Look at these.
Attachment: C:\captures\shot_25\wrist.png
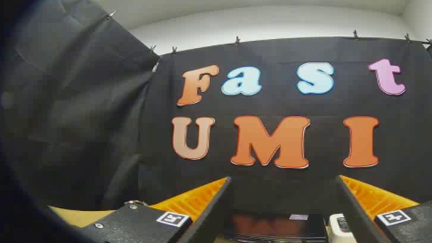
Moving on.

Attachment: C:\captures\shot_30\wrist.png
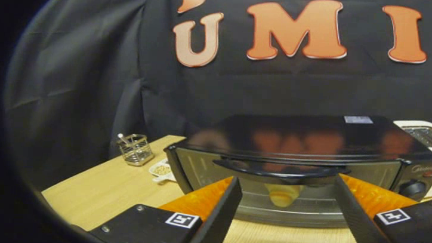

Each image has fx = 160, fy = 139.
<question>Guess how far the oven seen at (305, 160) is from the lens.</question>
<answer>About 0.146 m.</answer>
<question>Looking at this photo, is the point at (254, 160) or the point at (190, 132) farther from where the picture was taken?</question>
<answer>The point at (190, 132).</answer>
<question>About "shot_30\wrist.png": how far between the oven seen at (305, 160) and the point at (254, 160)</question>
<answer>About 0.059 m.</answer>
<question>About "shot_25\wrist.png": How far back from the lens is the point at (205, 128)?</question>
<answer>About 0.842 m.</answer>
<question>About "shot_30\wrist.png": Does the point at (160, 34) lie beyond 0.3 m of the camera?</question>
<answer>Yep.</answer>
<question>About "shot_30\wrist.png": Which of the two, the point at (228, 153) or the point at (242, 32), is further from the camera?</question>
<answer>The point at (242, 32).</answer>
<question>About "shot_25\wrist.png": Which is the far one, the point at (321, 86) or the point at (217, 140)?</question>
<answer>The point at (217, 140).</answer>
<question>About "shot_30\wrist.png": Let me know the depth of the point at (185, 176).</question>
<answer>About 0.254 m.</answer>
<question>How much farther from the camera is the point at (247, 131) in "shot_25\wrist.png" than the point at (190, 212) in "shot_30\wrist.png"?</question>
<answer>0.662 m.</answer>
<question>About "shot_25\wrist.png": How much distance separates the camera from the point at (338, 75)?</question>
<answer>About 0.576 m.</answer>
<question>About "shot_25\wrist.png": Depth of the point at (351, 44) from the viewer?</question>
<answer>About 0.541 m.</answer>
